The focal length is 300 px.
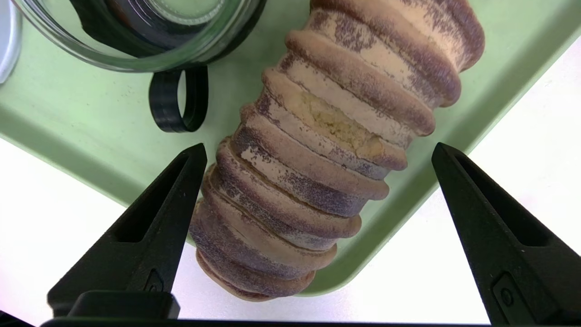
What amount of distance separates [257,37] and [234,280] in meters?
0.11

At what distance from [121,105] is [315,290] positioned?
5.53 inches

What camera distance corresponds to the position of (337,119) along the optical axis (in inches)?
3.94

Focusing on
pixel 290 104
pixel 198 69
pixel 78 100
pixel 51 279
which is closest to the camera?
pixel 290 104

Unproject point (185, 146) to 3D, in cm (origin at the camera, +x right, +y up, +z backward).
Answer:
(-5.5, 1.0, -15.0)

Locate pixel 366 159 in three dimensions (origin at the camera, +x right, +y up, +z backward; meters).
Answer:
(0.026, 0.002, -0.103)

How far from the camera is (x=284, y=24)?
12.7 centimetres

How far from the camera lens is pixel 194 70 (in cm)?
12.2

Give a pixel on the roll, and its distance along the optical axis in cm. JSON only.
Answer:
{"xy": [318, 181], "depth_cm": 10.5}

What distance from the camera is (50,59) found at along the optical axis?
0.14 metres

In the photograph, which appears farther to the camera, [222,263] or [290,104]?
[222,263]

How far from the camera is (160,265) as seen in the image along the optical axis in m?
0.08

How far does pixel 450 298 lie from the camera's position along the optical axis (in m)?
0.17

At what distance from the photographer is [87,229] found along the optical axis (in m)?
0.17

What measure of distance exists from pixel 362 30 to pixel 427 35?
0.02 meters

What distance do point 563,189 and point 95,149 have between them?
0.24 metres

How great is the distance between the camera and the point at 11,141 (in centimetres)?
14.3

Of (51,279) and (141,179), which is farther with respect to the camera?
(51,279)
